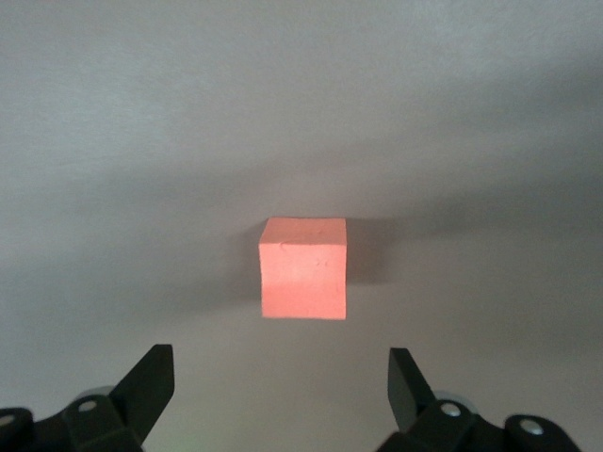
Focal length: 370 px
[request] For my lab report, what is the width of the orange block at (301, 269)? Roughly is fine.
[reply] Looks like 6 cm.
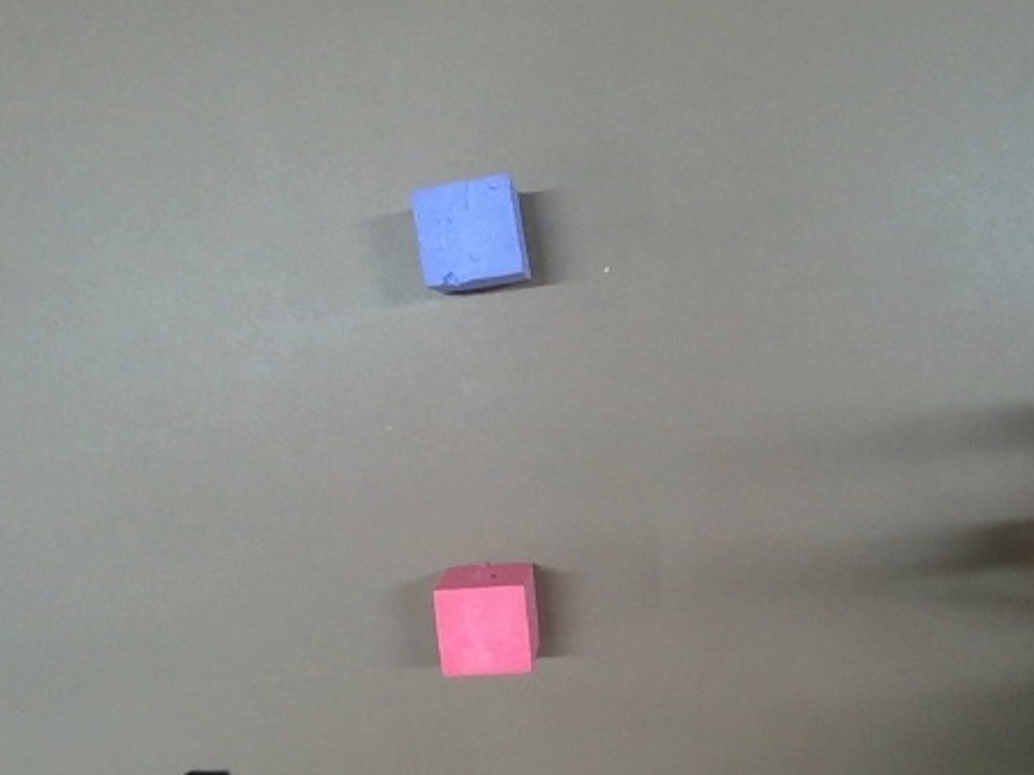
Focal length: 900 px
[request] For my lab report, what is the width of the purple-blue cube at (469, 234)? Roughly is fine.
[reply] Looks like 7 cm.
